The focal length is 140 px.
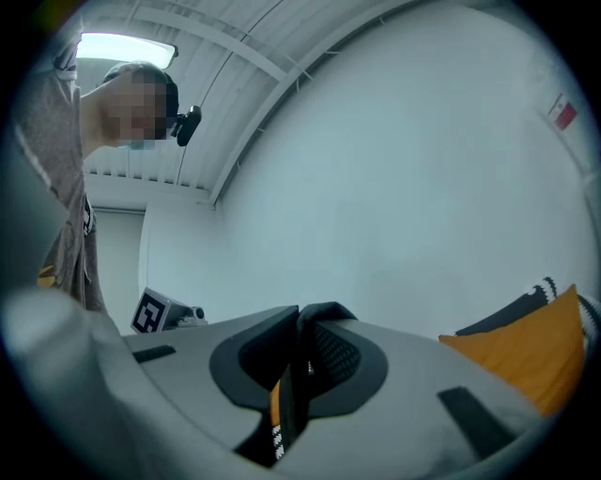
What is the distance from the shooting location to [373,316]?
0.515 m

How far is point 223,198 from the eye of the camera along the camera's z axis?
145.0 centimetres

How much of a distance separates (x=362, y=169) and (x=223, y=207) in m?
1.433

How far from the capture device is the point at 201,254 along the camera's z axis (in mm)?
1219

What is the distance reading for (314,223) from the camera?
71.6 centimetres

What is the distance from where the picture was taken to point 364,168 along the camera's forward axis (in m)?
0.558

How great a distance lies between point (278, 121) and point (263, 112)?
0.173 meters

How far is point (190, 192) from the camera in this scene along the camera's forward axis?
1.278 metres

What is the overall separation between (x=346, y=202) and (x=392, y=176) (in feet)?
0.741

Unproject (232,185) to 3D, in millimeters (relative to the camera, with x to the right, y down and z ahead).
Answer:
(-720, -554, 1321)

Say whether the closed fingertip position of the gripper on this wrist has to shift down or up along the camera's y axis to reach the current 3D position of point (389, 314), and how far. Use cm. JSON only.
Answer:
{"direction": "down", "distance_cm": 25.1}

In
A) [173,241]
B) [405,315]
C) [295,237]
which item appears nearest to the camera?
[405,315]

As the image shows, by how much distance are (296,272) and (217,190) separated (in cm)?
124.5

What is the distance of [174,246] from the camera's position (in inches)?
41.35

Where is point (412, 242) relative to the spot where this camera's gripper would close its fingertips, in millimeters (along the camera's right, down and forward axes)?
(411, -40, 337)

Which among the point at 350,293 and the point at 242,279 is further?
the point at 242,279

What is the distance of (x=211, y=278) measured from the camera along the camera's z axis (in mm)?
1201

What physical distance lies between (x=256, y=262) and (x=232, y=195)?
77.2 centimetres

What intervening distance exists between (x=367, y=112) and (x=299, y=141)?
1.434 ft

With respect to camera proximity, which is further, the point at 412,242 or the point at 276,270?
the point at 276,270

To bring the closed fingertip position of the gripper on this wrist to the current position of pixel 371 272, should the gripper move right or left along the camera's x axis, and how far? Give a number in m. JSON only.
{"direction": "right", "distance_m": 0.288}

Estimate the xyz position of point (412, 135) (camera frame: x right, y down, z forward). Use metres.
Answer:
(0.454, -0.427, 0.416)

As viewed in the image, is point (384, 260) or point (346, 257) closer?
point (384, 260)

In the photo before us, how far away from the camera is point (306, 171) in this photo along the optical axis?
755 millimetres

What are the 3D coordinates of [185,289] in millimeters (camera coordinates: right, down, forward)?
(-1017, 439, 988)

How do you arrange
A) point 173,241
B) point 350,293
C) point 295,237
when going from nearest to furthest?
point 350,293
point 295,237
point 173,241

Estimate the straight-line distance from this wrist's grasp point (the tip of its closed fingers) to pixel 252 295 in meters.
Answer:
1.084
